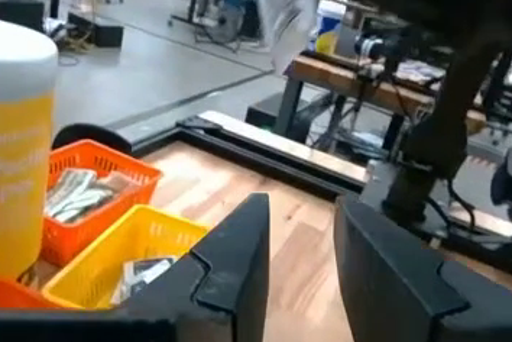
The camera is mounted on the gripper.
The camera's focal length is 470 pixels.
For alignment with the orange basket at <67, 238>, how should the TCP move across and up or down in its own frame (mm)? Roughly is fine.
left 179; down 159

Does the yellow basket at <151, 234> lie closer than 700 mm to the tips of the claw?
yes

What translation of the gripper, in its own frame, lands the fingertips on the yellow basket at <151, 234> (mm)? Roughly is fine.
left 119; down 184; forward 303

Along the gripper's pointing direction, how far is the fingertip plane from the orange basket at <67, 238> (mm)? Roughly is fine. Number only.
253

